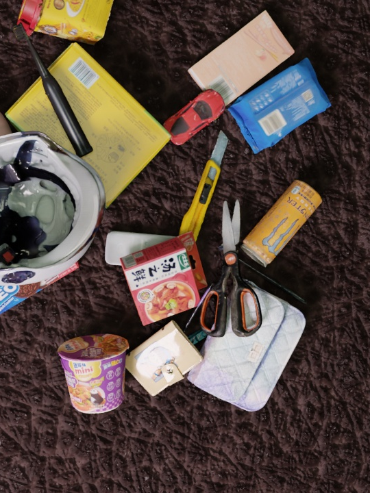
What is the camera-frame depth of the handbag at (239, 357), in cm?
103.5
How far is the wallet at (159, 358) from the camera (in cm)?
102.9
